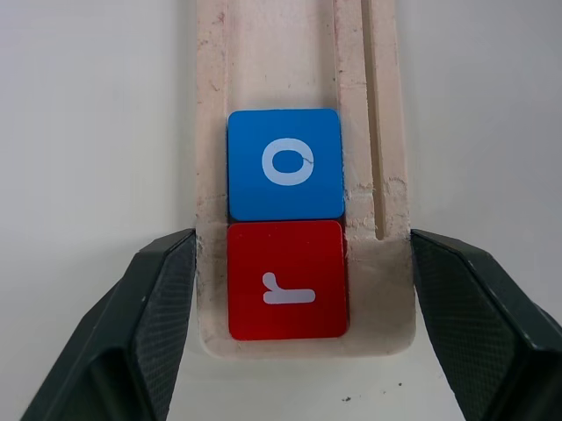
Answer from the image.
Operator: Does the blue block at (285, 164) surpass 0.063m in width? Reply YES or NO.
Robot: NO.
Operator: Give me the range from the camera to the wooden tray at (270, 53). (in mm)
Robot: Roughly 109mm from the viewpoint.
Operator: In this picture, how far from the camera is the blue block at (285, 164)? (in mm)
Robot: Estimated at 97mm.
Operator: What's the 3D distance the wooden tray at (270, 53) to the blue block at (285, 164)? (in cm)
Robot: roughly 4.0cm
